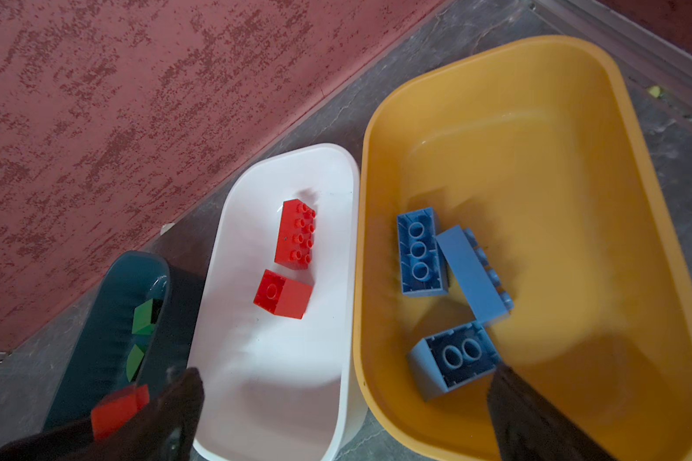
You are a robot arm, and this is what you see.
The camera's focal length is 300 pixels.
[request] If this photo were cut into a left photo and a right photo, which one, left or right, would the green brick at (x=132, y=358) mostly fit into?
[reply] Left
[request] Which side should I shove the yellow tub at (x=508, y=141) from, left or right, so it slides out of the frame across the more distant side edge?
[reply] Right
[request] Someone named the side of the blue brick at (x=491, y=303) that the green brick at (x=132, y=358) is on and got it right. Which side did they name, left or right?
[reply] Left
